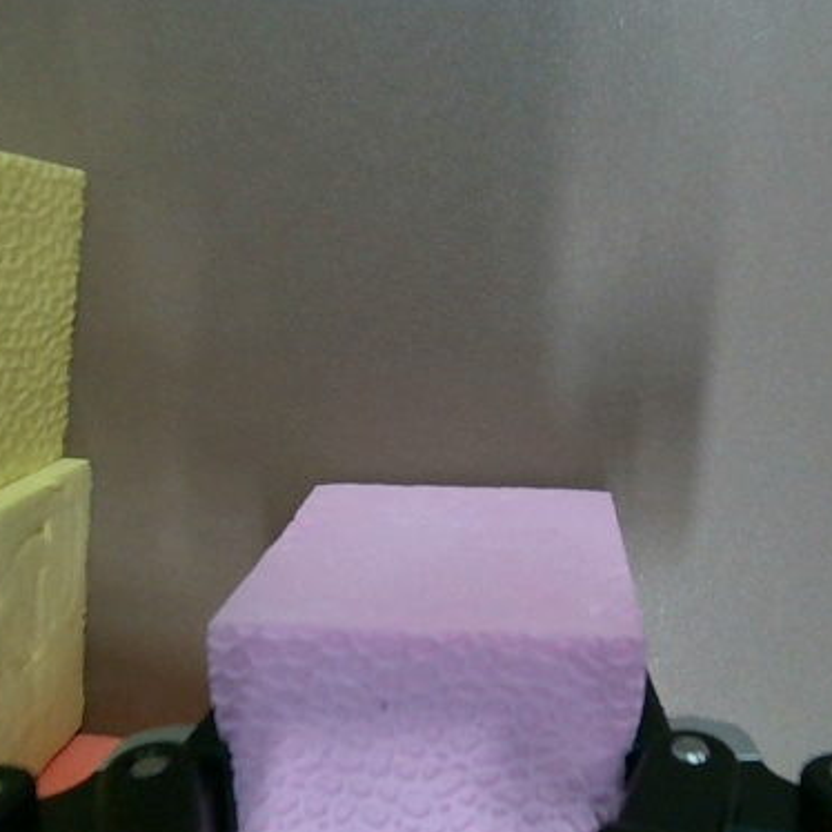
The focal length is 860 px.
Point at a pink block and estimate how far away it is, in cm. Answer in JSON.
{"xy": [428, 650], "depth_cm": 11.3}
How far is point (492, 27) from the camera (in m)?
0.173
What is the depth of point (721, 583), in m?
0.184
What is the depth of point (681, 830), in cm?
9.2
